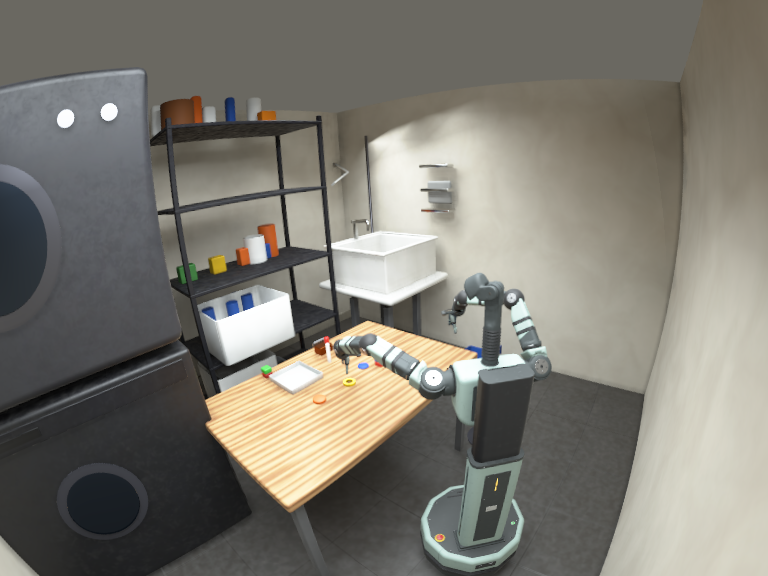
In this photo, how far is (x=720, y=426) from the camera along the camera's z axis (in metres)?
0.57

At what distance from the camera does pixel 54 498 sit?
2.954 ft

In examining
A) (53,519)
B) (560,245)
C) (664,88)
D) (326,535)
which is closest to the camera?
(53,519)

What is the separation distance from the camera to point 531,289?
306.1 cm

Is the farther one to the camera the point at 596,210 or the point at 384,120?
the point at 384,120

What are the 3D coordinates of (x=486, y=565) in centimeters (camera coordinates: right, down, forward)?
(47.4, 128.3, 127.0)

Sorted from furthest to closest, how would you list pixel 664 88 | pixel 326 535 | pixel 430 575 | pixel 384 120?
pixel 384 120 > pixel 664 88 > pixel 326 535 > pixel 430 575

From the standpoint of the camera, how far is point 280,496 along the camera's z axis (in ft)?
3.70

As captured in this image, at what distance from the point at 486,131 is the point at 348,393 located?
8.133 ft

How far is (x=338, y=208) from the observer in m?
4.27

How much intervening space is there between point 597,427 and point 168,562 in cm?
303.9

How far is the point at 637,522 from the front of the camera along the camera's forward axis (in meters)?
1.03

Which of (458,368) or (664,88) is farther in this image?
(664,88)

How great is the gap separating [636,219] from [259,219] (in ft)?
11.29

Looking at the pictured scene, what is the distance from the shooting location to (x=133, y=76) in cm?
99.8

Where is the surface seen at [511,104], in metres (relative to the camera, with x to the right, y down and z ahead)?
(1.086, -1.563, 2.662)

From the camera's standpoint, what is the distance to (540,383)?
2.96 metres

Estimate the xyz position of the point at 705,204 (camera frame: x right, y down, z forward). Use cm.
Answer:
(149.6, -38.8, 116.9)

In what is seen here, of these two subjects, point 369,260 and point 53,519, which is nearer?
point 53,519

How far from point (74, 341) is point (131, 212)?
0.56 metres

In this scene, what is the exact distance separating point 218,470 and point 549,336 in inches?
112.42

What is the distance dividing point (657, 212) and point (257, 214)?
142.09 inches

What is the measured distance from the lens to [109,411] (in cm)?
113.7
